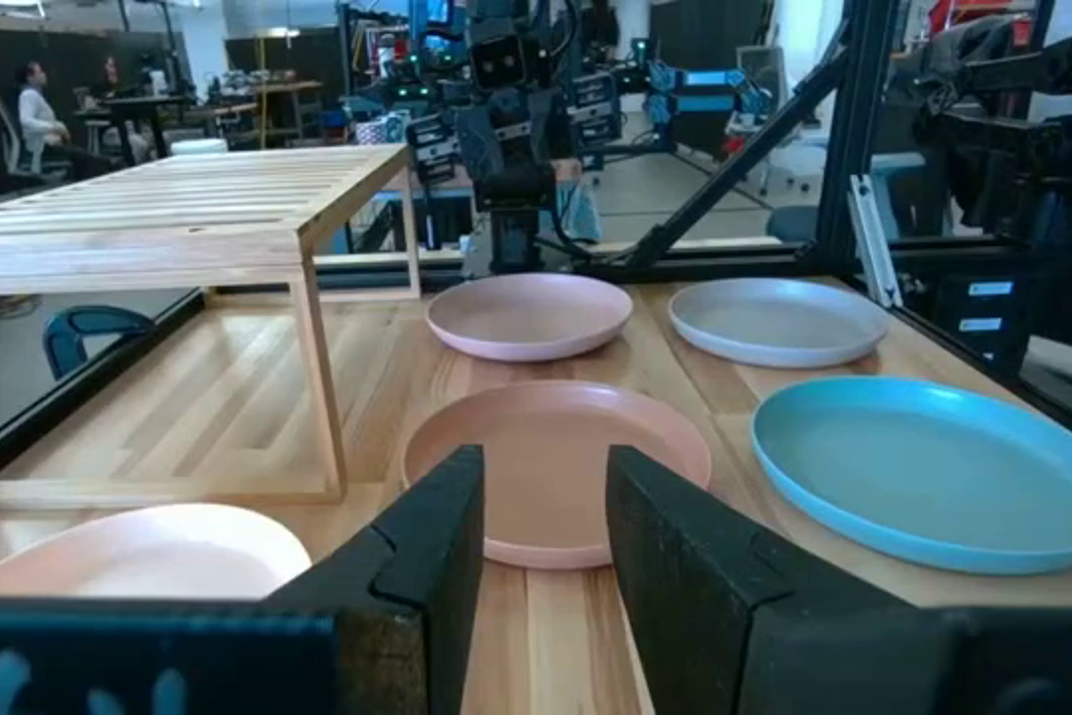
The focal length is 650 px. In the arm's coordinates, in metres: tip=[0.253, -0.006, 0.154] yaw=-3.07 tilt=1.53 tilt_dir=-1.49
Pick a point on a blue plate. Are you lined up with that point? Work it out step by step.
Blue plate: at (951, 479)
Where the gripper would land, going straight down: below the picture
Gap right in the picture ≈ 0.248 m
Gap up in the picture ≈ 0.227 m
Picture right, in the arm's axes = (cos(yaw), sin(yaw)) = (cos(-3.07), sin(-3.07)) = (-0.997, -0.072)
Picture up, in the arm's axes = (-sin(yaw), cos(yaw)) = (0.072, -0.997)
Move = gap right × picture right + gap up × picture up = 0.248 × (-0.997, -0.072) + 0.227 × (0.072, -0.997) = (-0.231, -0.244) m
Target = tip + move = (0.253, -0.006) + (-0.231, -0.244) = (0.022, -0.250) m
Length of the move = √((-0.231)² + (-0.244)²) = 0.336 m
Lined up (within 0.02 m)? 0.336 ≥ 0.02, so no
